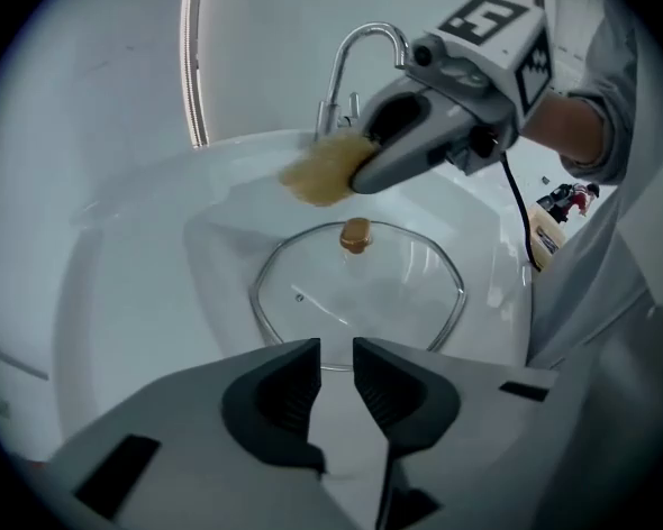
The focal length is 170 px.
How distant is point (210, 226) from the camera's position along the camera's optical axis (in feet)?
0.713

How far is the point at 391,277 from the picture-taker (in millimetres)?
326

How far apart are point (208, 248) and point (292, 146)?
0.265 meters

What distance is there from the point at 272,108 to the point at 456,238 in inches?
24.48

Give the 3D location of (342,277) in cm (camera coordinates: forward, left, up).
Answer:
(31.1, -2.0, -2.4)

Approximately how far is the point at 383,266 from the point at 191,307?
32.2 cm

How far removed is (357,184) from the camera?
0.124 m

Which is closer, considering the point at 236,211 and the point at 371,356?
the point at 371,356

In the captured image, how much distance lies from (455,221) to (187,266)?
23.45 inches

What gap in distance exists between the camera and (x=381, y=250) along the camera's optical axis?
14.57 inches

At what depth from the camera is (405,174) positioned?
112mm

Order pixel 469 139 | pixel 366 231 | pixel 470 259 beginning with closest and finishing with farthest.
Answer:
1. pixel 469 139
2. pixel 366 231
3. pixel 470 259

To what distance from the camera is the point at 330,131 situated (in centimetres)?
28.5

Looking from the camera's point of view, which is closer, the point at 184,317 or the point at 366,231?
the point at 184,317

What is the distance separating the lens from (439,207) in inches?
17.10

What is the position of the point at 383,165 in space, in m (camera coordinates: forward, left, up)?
(0.106, -0.037, 0.071)

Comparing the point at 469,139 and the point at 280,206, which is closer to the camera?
the point at 469,139

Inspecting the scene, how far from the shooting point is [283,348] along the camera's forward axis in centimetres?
8.7

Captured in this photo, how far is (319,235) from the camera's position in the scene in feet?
1.198

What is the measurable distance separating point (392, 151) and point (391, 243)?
11.99 inches

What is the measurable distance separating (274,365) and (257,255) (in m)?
0.255

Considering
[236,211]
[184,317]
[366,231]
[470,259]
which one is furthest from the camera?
[470,259]

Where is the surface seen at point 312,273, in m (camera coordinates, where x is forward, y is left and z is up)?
(0.302, 0.033, -0.015)
